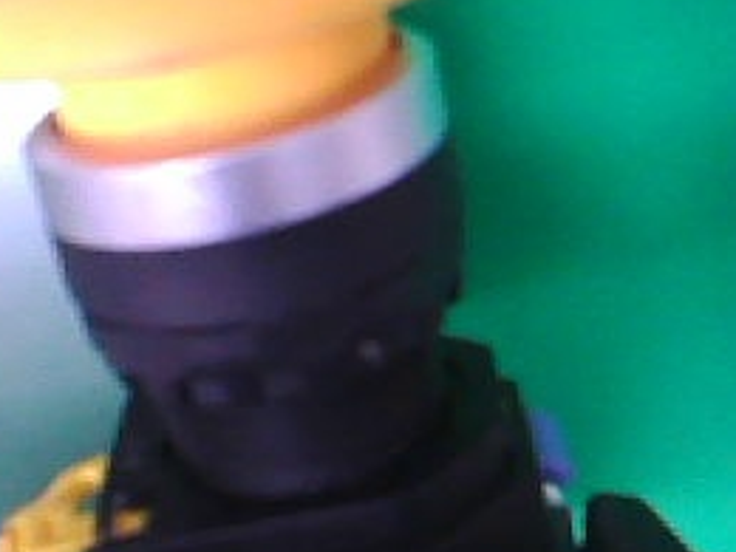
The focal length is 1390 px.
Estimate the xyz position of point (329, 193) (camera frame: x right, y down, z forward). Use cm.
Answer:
(-0.3, -0.5, 9.3)

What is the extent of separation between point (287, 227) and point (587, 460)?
0.121m

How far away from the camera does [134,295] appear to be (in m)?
0.095

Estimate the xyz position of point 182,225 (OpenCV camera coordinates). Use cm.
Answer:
(-1.2, -0.3, 9.2)

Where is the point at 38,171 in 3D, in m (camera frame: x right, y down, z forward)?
(-0.023, -0.007, 0.096)

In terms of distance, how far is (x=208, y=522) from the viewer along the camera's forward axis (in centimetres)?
10.0

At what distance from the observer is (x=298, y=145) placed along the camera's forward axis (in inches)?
3.58

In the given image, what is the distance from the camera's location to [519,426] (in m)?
0.111

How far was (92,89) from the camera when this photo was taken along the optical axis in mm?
93

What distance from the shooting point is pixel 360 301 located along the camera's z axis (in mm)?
96

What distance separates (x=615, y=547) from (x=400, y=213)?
1.19 inches

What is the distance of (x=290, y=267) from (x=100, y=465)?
0.031 metres

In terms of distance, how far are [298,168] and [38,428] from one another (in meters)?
0.080

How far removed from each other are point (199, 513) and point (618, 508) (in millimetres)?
34

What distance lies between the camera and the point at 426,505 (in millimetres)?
100

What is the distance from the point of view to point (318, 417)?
0.325 feet

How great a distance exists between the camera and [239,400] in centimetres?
9.8
